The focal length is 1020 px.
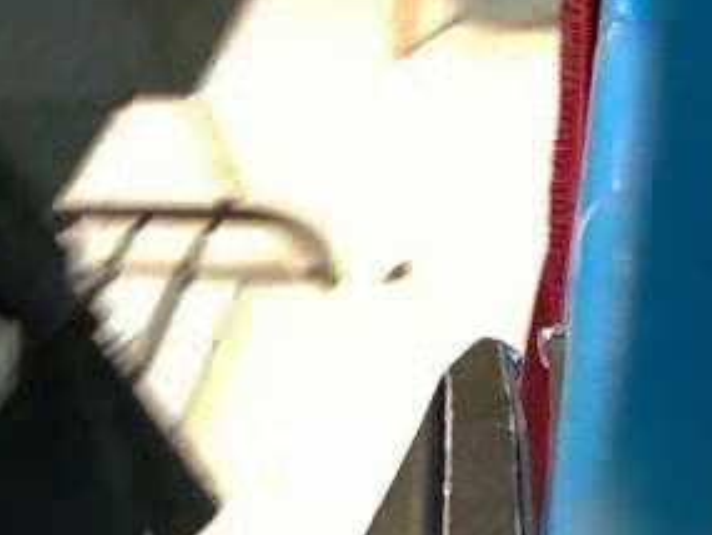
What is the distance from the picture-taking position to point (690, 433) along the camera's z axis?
0.234ft

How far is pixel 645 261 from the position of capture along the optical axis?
0.072 metres

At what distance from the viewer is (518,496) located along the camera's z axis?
0.077 meters

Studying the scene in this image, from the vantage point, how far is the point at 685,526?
0.240 ft

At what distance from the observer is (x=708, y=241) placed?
2.66 inches

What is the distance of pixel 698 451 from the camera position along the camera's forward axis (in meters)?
0.071

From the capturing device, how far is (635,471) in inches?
2.97

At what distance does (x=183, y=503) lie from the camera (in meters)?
0.733

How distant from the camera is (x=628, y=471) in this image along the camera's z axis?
7.6cm
